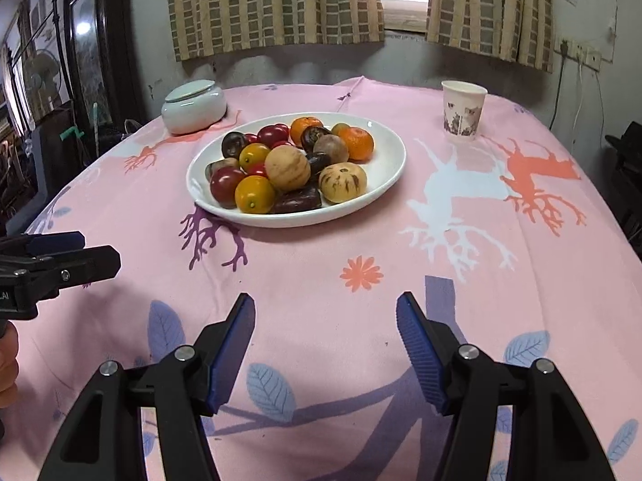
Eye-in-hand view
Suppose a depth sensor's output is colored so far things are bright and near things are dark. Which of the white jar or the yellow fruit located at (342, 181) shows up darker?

the yellow fruit

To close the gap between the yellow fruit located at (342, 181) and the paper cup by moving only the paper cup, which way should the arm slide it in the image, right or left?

left

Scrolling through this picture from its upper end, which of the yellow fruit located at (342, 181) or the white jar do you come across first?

the white jar

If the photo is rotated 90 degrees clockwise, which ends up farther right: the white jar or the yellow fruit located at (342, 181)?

the white jar

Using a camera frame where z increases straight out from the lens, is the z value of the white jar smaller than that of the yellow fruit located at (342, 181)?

no

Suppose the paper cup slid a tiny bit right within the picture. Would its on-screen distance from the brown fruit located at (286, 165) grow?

yes

